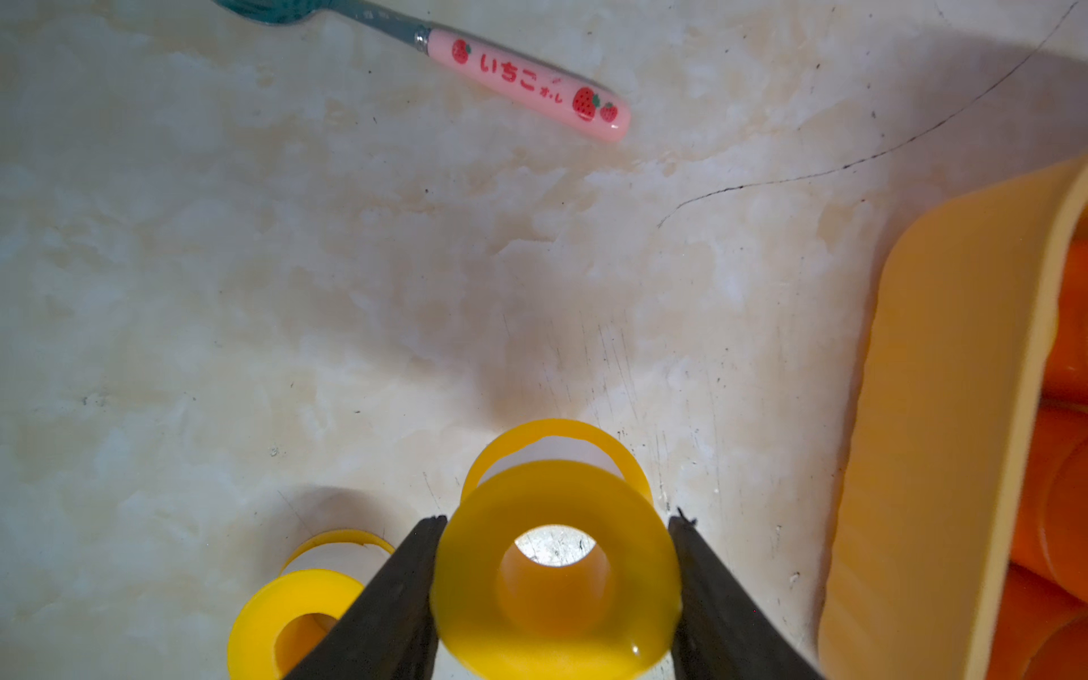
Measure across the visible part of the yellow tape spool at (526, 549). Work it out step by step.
Real size ≈ 4.9 cm
Opposite edges: (438, 549), (674, 549)
Size in pixels = 674 - 438 = 236 px
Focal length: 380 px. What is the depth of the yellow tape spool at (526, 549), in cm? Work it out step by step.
Distance from the camera = focal length × real size / size in pixels = 380 × 4.9 / 236 = 7.9 cm
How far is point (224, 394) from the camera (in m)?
0.148
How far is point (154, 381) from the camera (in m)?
0.146
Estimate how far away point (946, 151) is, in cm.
16.5
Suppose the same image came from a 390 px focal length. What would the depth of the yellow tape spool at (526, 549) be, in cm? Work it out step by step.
Distance from the camera = focal length × real size / size in pixels = 390 × 4.9 / 236 = 8.1 cm
